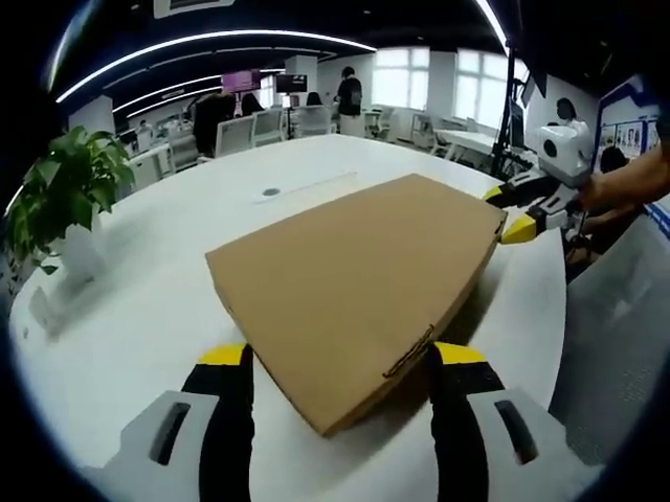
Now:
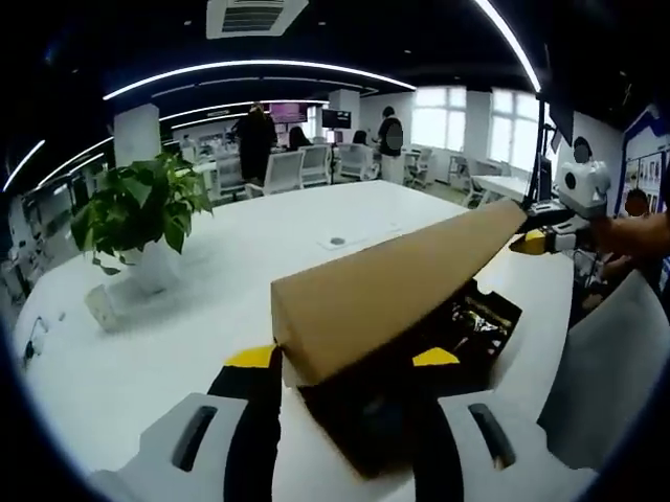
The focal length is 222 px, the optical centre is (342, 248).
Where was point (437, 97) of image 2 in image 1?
[398, 58]
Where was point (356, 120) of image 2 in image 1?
[313, 84]
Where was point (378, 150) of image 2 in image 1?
[336, 110]
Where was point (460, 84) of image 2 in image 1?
[423, 44]
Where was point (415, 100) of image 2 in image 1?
[375, 61]
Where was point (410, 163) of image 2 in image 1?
[371, 123]
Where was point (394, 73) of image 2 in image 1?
[352, 35]
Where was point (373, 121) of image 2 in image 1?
[331, 84]
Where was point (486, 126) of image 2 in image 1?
[450, 85]
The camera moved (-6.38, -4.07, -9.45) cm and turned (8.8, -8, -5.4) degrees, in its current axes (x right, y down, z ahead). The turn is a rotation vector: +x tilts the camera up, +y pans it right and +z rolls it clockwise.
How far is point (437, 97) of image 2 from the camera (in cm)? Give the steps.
Match in image 1: (398, 58)
Lens distortion: too large to triangulate
Estimated depth ≈ 430.1 cm
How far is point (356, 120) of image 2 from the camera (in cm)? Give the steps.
Match in image 1: (313, 84)
Lens distortion: too large to triangulate
Estimated depth ≈ 609.6 cm
